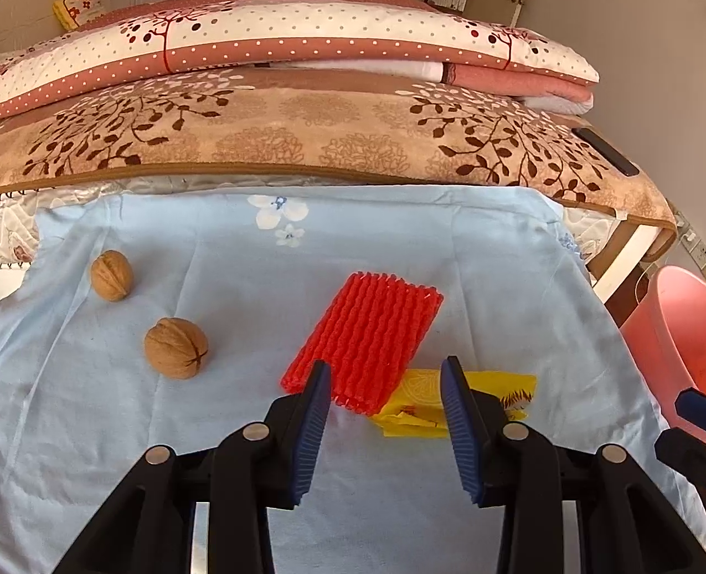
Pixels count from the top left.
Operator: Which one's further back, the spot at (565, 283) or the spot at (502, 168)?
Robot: the spot at (502, 168)
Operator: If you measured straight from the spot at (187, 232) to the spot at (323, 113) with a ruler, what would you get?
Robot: 0.252 m
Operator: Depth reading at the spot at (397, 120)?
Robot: 0.406 m
